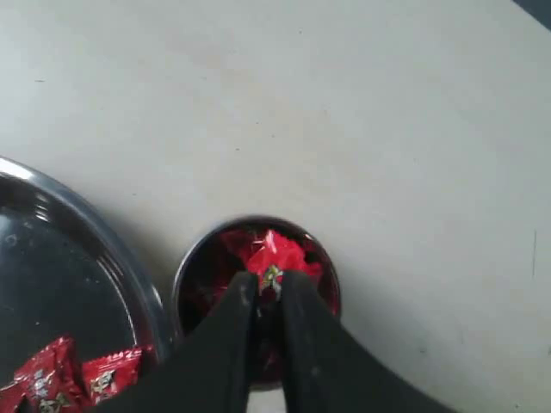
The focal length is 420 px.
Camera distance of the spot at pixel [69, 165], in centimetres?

around 23 centimetres

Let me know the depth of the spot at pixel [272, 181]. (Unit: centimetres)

around 25 centimetres

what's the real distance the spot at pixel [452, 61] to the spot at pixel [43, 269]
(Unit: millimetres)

around 272 millimetres

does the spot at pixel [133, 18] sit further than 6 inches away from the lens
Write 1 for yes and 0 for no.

1

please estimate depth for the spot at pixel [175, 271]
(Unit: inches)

around 9 inches

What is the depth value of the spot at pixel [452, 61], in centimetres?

around 28 centimetres

